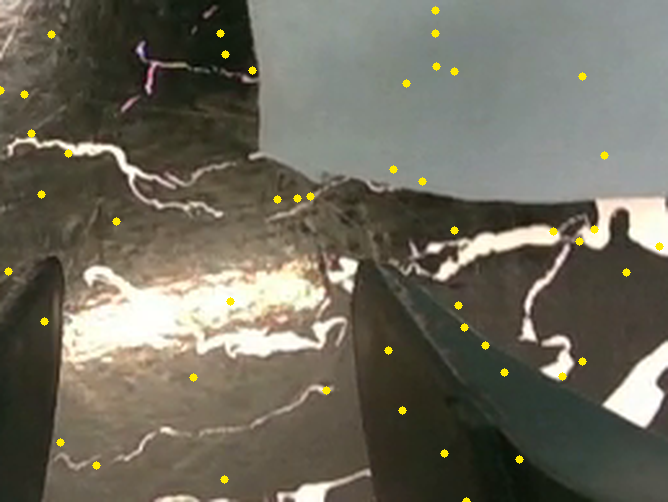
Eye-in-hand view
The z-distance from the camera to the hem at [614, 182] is eighteen centimetres.
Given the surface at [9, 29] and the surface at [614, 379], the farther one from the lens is the surface at [614, 379].
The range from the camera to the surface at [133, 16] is eighteen centimetres.
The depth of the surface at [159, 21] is eighteen centimetres.
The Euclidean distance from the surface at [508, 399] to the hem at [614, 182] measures nine centimetres.
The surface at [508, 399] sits ten centimetres from the camera.
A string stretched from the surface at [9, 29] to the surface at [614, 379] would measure fourteen centimetres.
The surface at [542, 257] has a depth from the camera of twenty-one centimetres.
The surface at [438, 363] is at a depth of ten centimetres.
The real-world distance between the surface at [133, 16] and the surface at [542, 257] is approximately ten centimetres.
